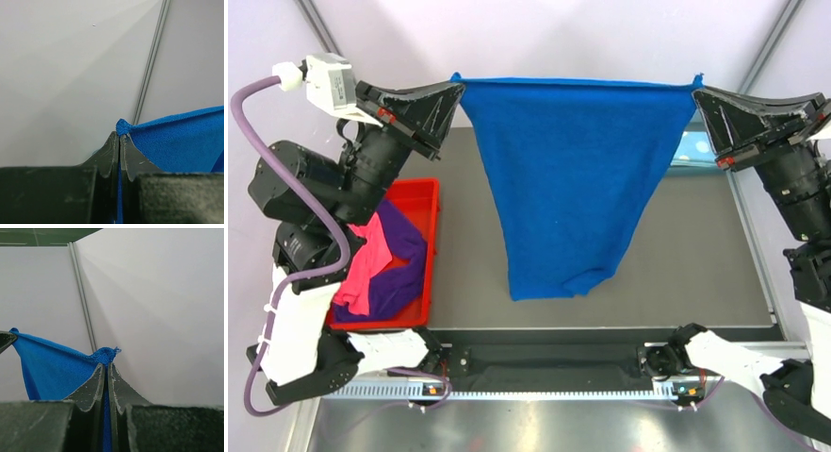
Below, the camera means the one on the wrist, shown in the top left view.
point (46, 32) distance from viewpoint (cm) = 61.5
point (74, 15) depth from viewpoint (cm) = 64.8
lens-to-metal post seen at (151, 61) distance (cm) = 98.0
point (58, 42) camera distance (cm) = 65.4
farther from viewpoint point (191, 72) vs point (77, 211) = point (191, 72)
est. distance point (77, 211) to the metal post seen at (151, 61) (cm) = 101.7
